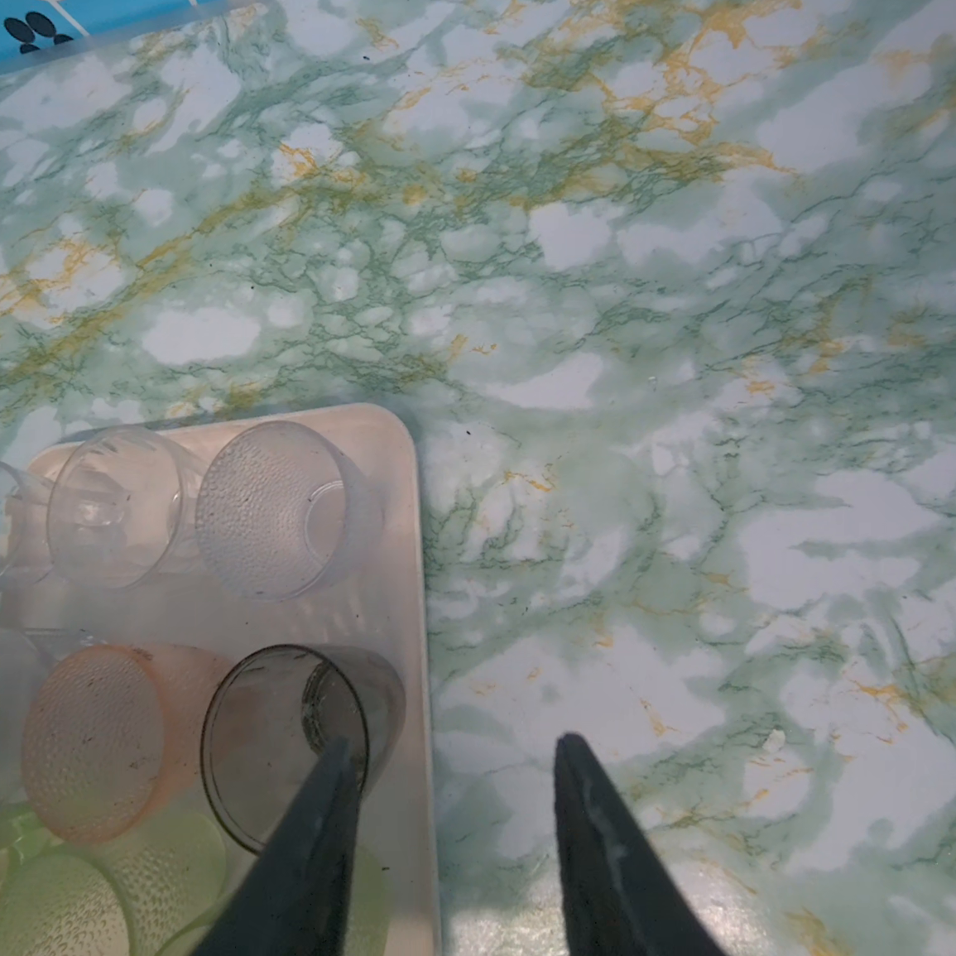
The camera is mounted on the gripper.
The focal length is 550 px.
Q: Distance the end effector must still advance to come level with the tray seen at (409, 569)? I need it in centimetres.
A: 17.9
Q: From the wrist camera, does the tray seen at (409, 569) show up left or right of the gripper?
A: left
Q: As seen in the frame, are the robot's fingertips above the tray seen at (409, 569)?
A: no
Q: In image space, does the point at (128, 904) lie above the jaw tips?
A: no
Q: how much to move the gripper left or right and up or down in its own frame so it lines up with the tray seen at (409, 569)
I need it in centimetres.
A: 2.0 left / 10.2 down
